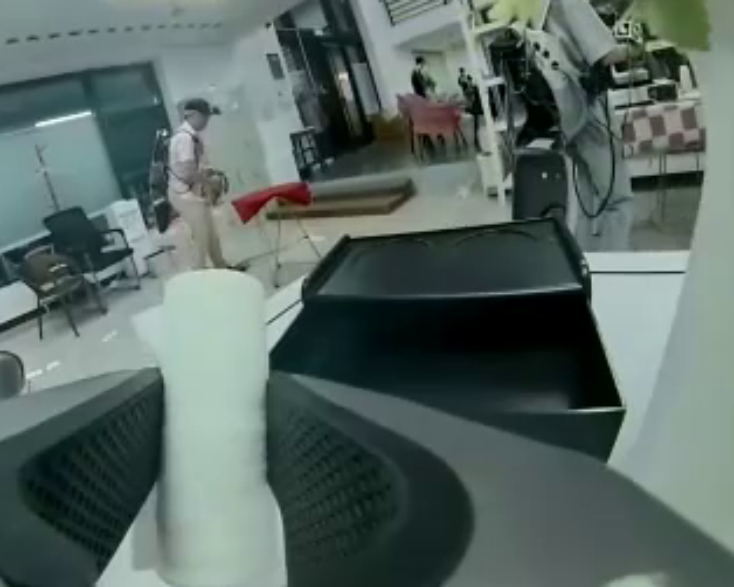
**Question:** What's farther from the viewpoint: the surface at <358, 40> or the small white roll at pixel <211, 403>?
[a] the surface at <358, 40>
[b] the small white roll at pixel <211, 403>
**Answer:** [a]

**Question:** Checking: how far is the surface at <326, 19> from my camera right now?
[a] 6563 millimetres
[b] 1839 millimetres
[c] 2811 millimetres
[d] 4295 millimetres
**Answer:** [d]

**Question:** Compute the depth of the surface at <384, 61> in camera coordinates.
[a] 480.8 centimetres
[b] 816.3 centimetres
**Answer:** [a]

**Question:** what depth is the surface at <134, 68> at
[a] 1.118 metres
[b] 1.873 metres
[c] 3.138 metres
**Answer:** [c]

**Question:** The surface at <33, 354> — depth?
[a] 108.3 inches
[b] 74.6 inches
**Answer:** [b]

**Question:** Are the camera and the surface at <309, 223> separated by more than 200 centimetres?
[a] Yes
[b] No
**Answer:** [a]

